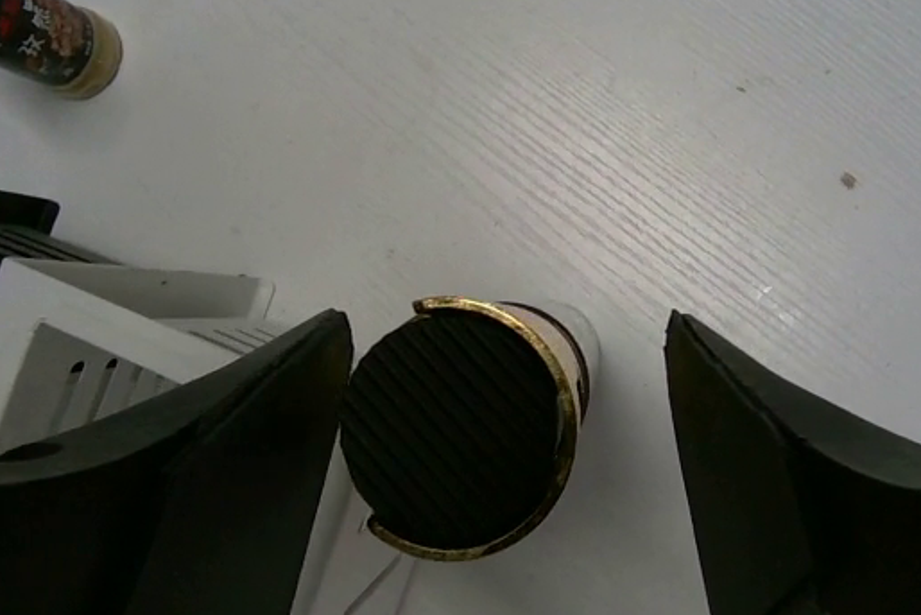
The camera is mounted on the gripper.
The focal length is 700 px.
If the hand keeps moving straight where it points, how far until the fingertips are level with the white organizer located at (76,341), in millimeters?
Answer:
15
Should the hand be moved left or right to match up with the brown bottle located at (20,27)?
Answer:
left
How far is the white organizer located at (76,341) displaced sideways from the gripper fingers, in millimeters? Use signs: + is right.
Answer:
-115
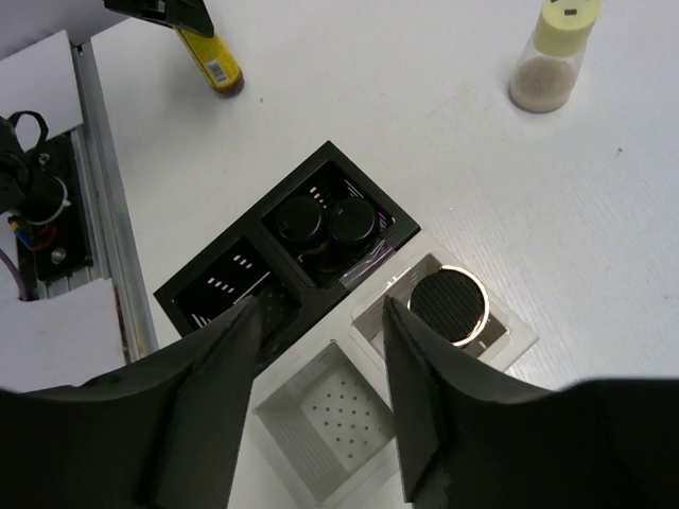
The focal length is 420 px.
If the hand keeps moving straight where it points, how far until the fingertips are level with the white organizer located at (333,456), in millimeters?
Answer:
13
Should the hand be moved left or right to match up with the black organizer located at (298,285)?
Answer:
left
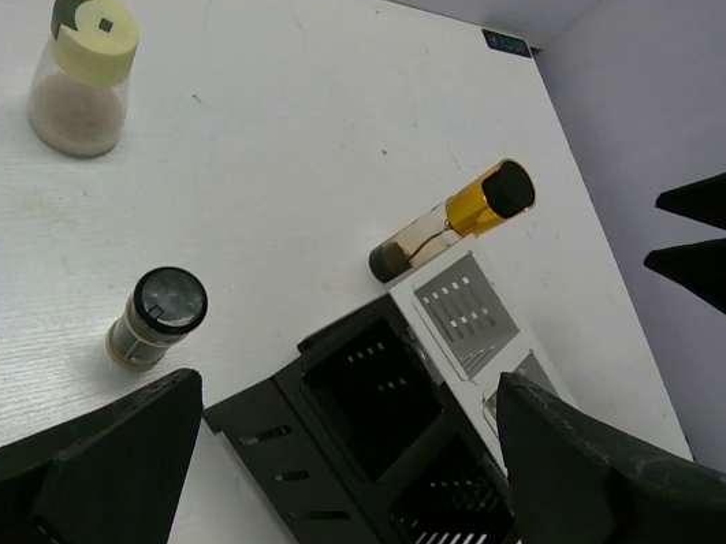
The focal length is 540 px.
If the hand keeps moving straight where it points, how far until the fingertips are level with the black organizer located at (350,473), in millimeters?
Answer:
44
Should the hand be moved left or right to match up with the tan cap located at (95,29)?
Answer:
left
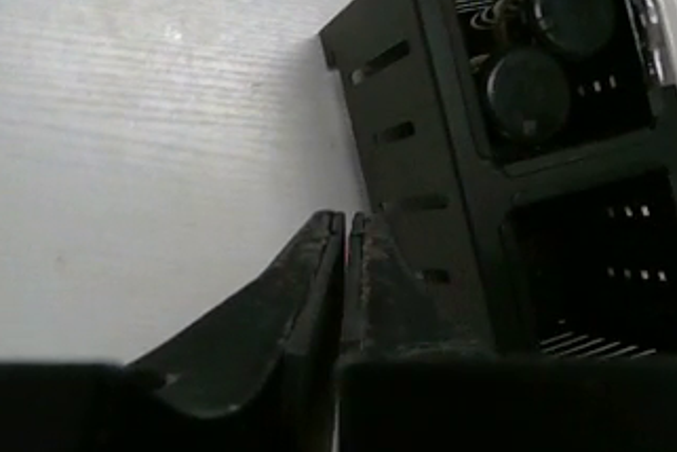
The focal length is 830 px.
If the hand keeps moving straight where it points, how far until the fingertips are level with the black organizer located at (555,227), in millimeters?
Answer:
148
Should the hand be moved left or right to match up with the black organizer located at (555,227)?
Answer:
right
